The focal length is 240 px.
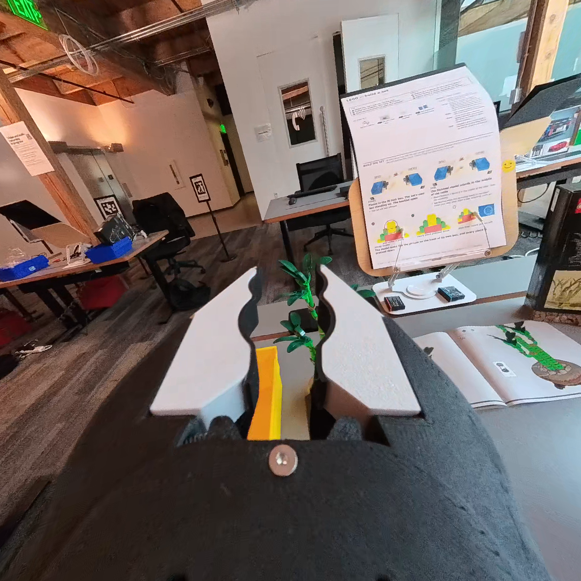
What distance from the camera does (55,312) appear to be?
2.541 metres

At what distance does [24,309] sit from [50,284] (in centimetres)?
182.4

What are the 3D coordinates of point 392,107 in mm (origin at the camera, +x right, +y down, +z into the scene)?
(228, -408, 543)

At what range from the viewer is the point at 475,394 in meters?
0.408

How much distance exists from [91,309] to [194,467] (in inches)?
144.24

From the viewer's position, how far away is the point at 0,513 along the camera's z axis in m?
1.133

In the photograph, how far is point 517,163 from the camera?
1.671 metres

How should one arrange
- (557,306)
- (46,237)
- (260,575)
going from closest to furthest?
(260,575) → (557,306) → (46,237)

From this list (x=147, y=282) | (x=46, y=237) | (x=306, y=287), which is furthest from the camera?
(x=147, y=282)

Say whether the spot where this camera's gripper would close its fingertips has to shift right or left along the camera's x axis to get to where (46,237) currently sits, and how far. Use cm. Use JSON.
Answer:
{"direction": "left", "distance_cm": 190.3}

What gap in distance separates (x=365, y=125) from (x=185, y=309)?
231.3cm

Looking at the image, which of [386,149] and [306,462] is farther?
[386,149]

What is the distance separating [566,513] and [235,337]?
454 millimetres

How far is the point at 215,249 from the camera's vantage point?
4.022 m

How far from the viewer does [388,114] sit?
537mm

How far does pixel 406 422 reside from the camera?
2.38 inches

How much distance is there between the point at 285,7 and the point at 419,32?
6.259 feet

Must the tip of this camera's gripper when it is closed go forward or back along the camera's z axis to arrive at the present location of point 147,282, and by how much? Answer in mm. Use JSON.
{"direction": "forward", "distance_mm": 3214}

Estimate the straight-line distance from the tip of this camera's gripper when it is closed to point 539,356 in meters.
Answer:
0.559

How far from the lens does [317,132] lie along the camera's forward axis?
4.034 meters

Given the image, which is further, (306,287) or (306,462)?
(306,287)

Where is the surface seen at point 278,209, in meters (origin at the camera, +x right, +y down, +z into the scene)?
(-0.098, -0.651, 1.954)

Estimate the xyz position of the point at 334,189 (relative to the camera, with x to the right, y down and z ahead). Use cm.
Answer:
(37.8, -87.5, 210.8)

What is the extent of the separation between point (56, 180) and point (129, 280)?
1295 millimetres

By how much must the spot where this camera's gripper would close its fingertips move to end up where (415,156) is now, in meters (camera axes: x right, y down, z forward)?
(0.267, -0.272, 0.367)

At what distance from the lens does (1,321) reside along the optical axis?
2619 millimetres
